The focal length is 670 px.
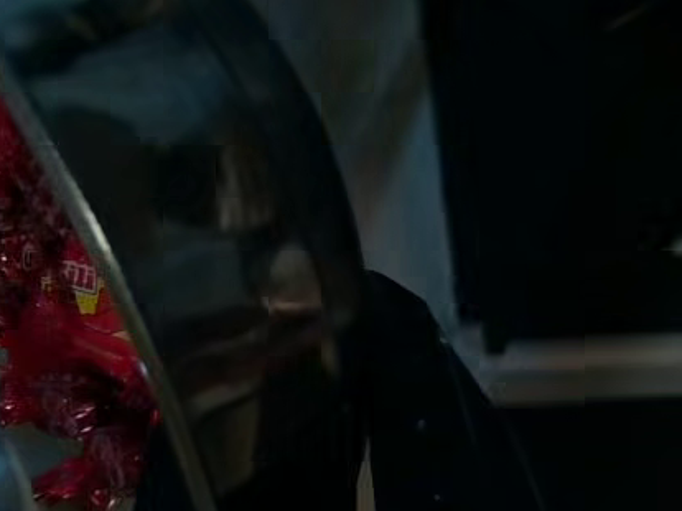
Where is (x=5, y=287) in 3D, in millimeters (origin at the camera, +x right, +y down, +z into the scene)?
(-83, 8, 159)

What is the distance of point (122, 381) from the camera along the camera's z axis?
0.524ft

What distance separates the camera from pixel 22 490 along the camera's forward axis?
0.590 feet

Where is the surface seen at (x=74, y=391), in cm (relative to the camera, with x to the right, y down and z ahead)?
(-6.6, 3.4, 16.2)

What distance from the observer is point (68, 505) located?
0.572 ft

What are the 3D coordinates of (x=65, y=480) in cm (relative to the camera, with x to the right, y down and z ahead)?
(-7.2, 5.9, 17.2)

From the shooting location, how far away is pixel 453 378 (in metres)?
0.077

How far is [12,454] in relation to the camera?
0.179 meters

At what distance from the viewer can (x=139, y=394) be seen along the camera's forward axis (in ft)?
0.525

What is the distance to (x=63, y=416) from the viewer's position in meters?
0.160

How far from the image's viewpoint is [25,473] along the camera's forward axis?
179mm

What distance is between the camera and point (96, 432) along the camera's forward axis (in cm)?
15.8
